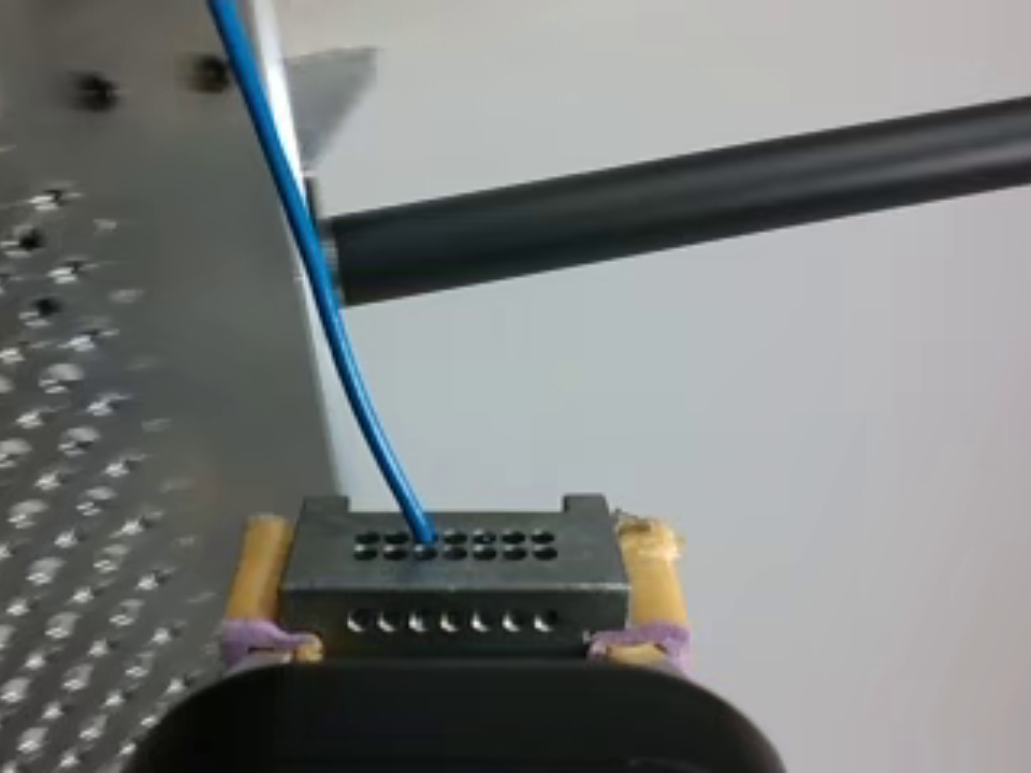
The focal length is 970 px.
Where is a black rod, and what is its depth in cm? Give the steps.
Pixel: (420, 249)
Edges: (724, 148), (739, 234)
Size in the image = √((739 − 724)² + (234 − 148)²) = 87 px
Physical size ≈ 2.9 cm
Depth = focal length × physical size ÷ size in the image = 970 × 2.9 ÷ 87 = 32.3 cm
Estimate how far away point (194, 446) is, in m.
0.29
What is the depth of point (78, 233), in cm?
26.8
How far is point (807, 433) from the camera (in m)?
0.40
